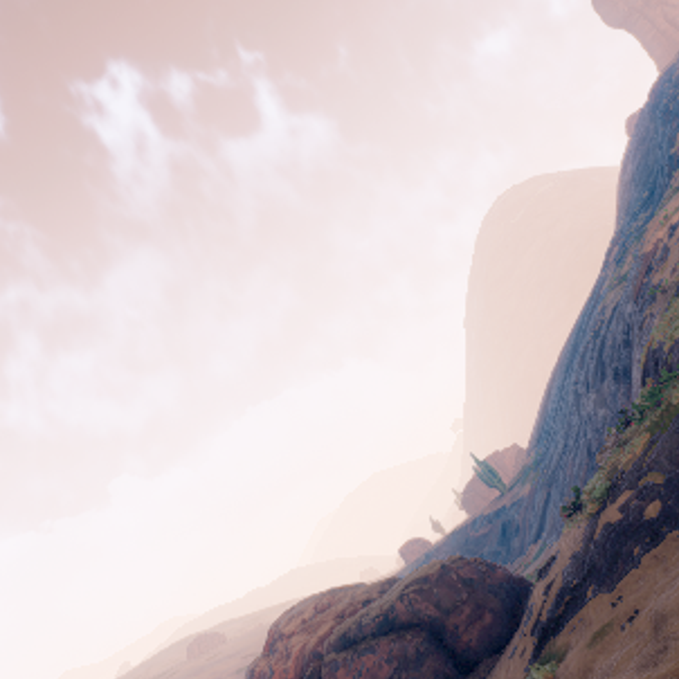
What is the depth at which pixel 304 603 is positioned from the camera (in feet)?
86.1

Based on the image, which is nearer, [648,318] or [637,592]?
[637,592]

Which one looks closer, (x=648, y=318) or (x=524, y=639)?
(x=524, y=639)

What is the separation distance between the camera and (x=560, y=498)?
44896 mm

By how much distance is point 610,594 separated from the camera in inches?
618

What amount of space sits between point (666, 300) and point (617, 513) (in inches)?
410

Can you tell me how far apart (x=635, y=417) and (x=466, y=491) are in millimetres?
60515

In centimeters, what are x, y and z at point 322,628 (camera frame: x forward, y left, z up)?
(2324, 55, -866)

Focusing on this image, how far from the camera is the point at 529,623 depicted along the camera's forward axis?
18.2 meters

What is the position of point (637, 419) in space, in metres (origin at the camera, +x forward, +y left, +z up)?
(19.16, -7.66, -1.91)

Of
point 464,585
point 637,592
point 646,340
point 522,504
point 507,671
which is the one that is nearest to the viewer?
point 637,592

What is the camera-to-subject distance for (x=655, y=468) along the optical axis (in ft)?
56.0

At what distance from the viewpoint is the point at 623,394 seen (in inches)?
1461

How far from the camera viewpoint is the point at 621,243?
193 ft

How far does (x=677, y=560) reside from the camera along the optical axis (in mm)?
14507

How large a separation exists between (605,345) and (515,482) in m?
23.7

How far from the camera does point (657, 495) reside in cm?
1651

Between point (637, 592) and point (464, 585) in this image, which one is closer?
point (637, 592)

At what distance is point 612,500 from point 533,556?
30.3 m

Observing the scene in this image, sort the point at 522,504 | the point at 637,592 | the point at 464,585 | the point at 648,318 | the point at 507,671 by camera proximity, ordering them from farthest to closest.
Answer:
the point at 522,504 → the point at 648,318 → the point at 464,585 → the point at 507,671 → the point at 637,592

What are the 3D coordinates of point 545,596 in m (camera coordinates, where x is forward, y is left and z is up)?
(18.00, -4.84, -5.93)

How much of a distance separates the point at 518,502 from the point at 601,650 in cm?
4385

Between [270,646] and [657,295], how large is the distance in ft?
62.4
